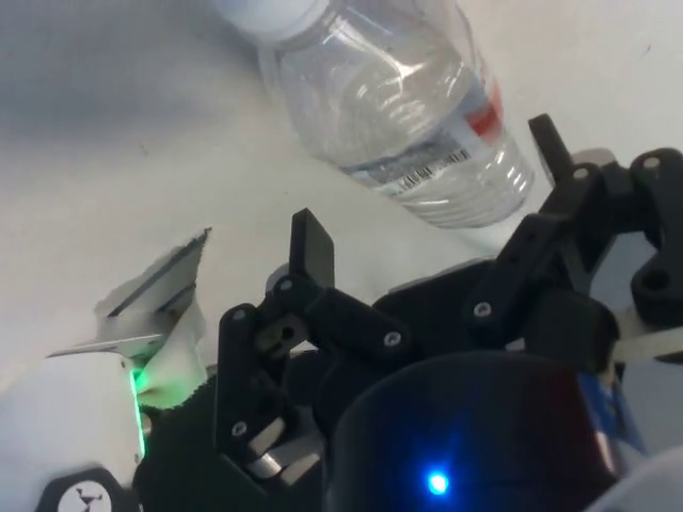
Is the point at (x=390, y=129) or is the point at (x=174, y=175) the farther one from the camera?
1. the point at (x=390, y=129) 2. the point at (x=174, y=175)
2

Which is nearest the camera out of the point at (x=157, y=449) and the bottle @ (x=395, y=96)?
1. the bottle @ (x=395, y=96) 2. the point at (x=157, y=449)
1

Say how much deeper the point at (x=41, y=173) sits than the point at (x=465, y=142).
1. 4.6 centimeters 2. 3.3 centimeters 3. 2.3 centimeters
1

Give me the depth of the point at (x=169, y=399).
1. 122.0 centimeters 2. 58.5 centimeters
2

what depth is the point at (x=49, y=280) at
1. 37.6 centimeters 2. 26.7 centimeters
1

